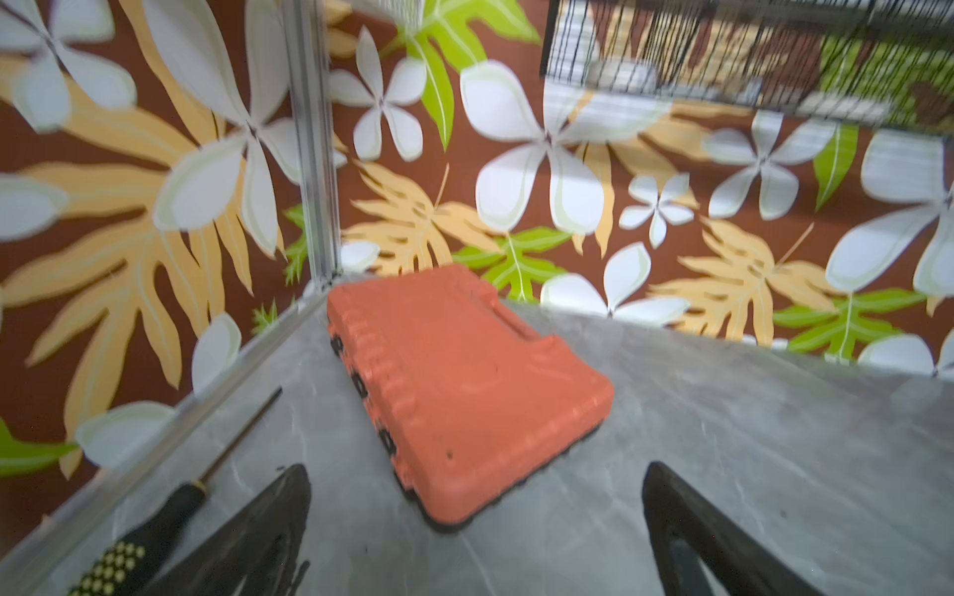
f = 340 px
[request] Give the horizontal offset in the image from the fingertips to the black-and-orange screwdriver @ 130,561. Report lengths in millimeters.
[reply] The arm's lateral step to align the jaws with the black-and-orange screwdriver @ 130,561 is 189 mm left.
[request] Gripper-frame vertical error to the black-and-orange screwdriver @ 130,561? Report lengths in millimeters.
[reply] For the arm to point straight at the black-and-orange screwdriver @ 130,561, its up/down shift in the gripper's own frame is 118 mm down.
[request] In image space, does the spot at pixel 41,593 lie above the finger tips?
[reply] No.
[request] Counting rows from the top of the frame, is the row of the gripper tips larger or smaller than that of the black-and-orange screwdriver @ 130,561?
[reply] The row number is smaller for the gripper tips.
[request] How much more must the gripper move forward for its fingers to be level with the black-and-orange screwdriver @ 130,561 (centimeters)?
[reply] The black-and-orange screwdriver @ 130,561 lies ahead of the gripper tips, along the gripper axis, by 4.0 cm.
